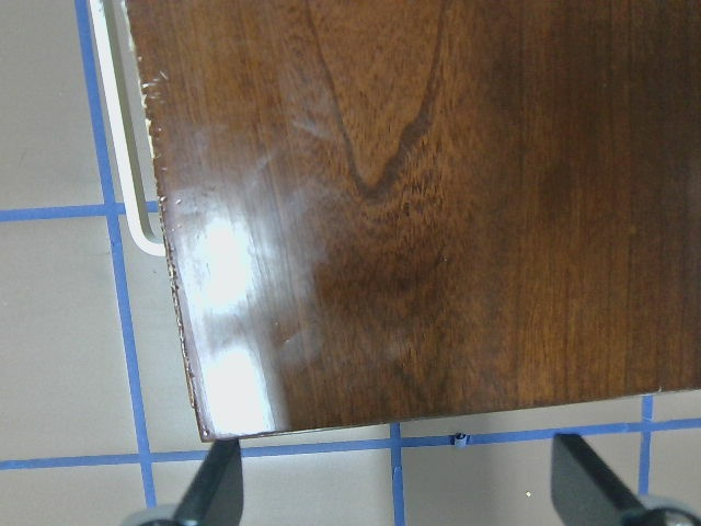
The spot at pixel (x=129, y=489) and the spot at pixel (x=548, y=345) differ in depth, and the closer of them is the spot at pixel (x=548, y=345).
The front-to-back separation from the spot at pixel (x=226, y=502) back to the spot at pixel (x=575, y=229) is 11 cm.
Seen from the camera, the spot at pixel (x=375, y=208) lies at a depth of 24 cm.
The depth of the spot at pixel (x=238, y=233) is 24 cm.
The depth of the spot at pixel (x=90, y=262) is 46 cm.
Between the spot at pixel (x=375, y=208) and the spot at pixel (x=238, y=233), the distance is 7 cm.
